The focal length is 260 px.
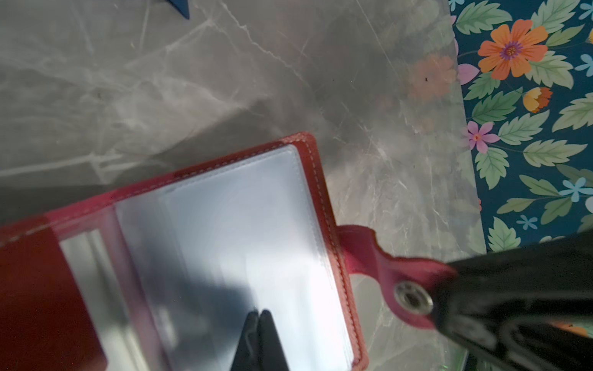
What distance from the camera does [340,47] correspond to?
0.639ft

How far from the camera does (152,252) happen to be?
8.5 cm

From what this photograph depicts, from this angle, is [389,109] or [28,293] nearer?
[28,293]

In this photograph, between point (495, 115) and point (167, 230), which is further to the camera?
point (495, 115)

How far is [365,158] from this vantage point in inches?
8.32

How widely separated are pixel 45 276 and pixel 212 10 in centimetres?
11.4

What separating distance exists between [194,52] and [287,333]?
0.393 feet

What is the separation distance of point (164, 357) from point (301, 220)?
70 mm

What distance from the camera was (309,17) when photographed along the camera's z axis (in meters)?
0.17

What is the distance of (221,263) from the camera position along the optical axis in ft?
0.32

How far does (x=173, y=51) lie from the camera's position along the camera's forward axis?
0.318 feet

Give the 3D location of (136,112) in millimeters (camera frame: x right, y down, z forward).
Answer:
(-58, -25, 86)

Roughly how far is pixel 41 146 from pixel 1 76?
0.02 m

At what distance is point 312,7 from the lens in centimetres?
17.1

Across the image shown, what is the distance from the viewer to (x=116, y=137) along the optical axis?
8.1 cm

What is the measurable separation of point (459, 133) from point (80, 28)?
0.51 meters

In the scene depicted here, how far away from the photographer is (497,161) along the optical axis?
54.5 centimetres

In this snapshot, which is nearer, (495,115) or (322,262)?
(322,262)

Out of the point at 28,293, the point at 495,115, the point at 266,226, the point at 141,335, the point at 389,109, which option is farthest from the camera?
the point at 495,115

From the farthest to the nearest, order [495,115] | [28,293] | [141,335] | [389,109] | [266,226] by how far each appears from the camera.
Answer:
[495,115] > [389,109] > [266,226] > [141,335] > [28,293]

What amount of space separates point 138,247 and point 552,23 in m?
0.65

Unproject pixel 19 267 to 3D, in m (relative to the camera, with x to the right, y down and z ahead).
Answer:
(-0.072, 0.020, 0.059)

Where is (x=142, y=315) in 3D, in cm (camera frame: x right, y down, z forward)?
(-5.3, 4.1, 8.3)
